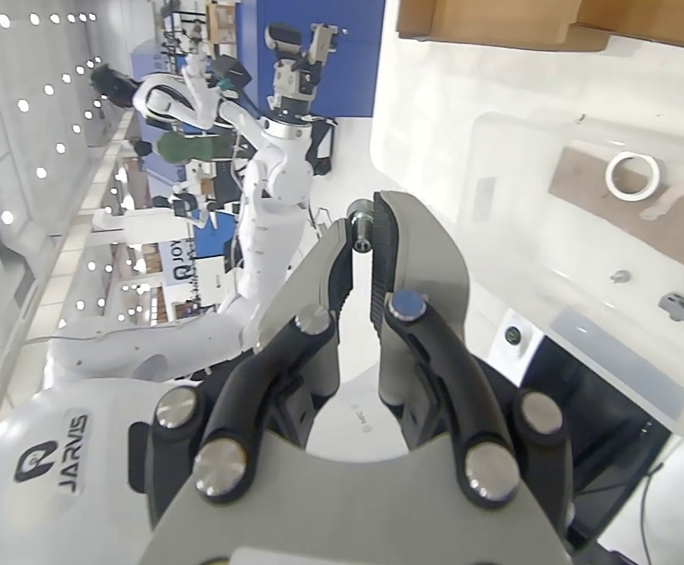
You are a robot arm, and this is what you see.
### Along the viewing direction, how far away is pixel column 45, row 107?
505.9 cm, roughly.

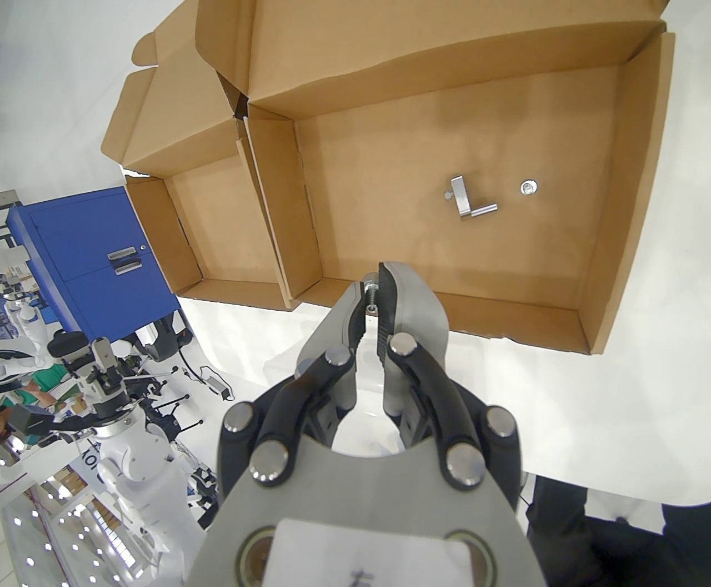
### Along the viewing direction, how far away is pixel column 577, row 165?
20.8 cm, roughly.

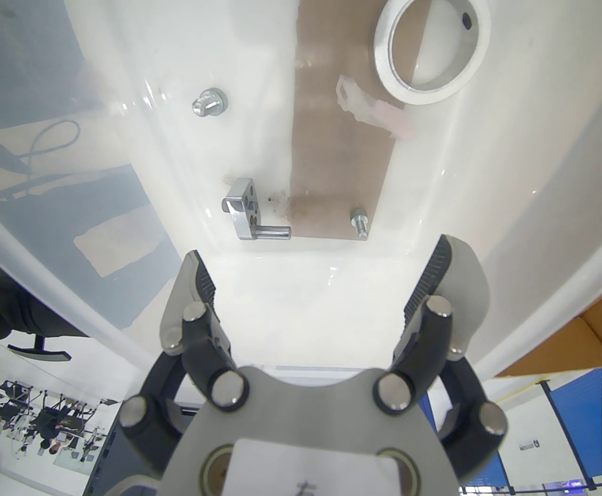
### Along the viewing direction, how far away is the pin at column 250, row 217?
14.6 cm, roughly.

